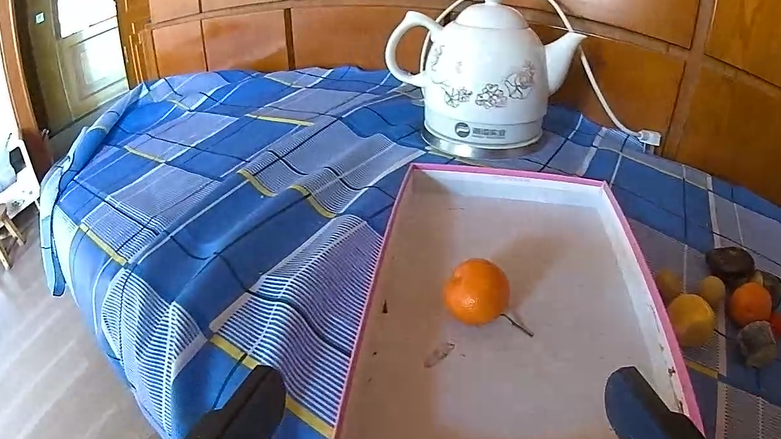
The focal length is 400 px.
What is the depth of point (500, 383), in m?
0.226
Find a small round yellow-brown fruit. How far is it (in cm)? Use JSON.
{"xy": [668, 285], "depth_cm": 27.8}
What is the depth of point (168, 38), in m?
0.923
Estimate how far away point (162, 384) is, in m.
0.216
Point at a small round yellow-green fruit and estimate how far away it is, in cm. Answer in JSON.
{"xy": [693, 320], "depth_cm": 24.3}
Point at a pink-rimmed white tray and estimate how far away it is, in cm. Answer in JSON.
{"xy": [470, 431], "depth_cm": 20.2}
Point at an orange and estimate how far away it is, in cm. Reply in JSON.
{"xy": [477, 285], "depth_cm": 24.1}
